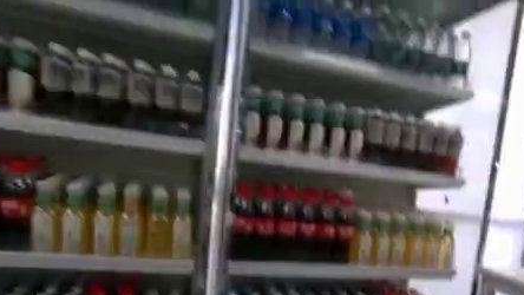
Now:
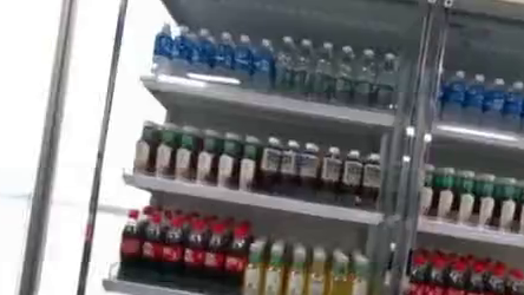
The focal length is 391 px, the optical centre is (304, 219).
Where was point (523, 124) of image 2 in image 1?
[352, 49]
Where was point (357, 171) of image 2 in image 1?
[171, 91]
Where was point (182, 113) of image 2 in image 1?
out of view
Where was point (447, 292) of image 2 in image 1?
[279, 225]
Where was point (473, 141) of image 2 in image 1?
[303, 62]
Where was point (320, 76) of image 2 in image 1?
out of view
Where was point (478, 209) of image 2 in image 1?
[308, 136]
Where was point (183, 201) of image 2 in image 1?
out of view
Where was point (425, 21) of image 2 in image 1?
out of view
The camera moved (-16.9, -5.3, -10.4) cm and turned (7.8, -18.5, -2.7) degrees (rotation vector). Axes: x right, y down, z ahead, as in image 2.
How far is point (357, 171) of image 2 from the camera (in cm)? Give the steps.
Same point in image 1: (171, 91)
Lens distortion: small
With the camera's turn undone = (171, 91) rotated by (-7.8, 18.5, 2.7) degrees = (309, 150)
Shift in x = 309 - 357 = -48 px
Pixels from centre = 309 - 304 = 5 px
Depth = (focal length * move right - pixels from centre * move ahead) / shift = (391 * (-16.9) - 5 * (-10.4)) / (-48) = (-6607.9 - (-52)) / (-48) = -6555.9 / (-48) = 136.6 cm
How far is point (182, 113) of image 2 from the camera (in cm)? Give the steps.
Same point in image 1: out of view, so can't triangulate
Estimated depth ≈ 163.7 cm
